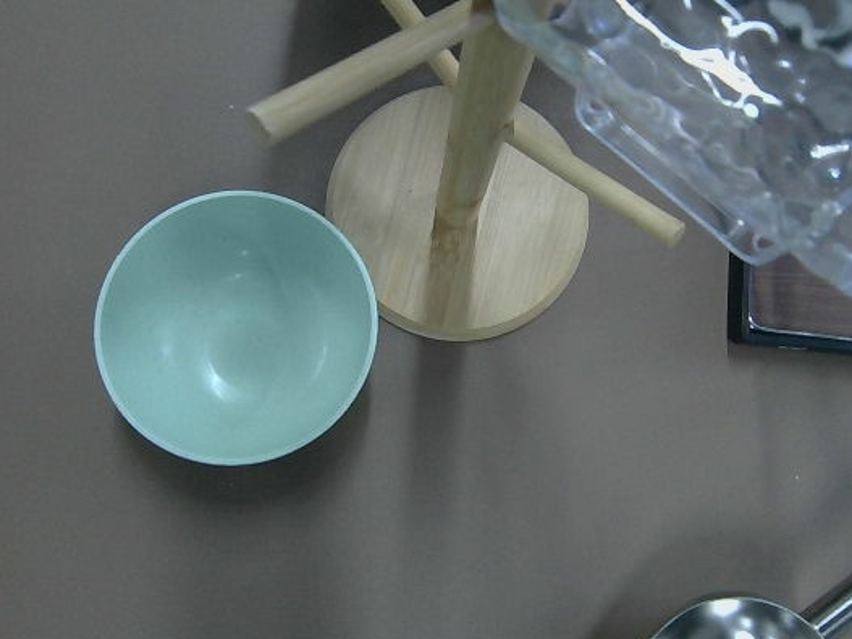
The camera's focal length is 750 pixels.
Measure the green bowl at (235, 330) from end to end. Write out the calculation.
Physical size ≈ 13.3 cm
Edge pixels: (94, 327), (375, 327)
Size in pixels = 375 - 94 = 281 px
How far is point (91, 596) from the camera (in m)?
0.387
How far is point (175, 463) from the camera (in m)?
0.401
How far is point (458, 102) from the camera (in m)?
0.283
